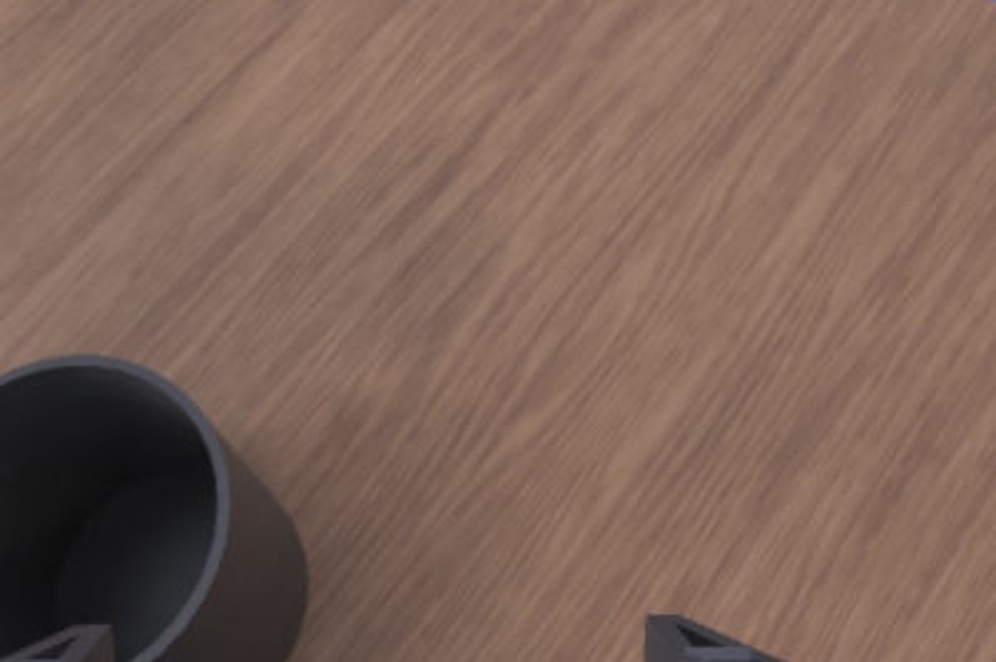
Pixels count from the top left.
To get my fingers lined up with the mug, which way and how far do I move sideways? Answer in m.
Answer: 0.103 m left
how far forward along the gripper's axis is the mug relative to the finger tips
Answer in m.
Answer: roughly 0.197 m
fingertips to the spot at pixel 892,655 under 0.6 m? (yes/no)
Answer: yes
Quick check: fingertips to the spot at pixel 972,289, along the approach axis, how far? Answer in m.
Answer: roughly 0.227 m
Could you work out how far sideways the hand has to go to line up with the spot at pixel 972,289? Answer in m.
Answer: 0.206 m right
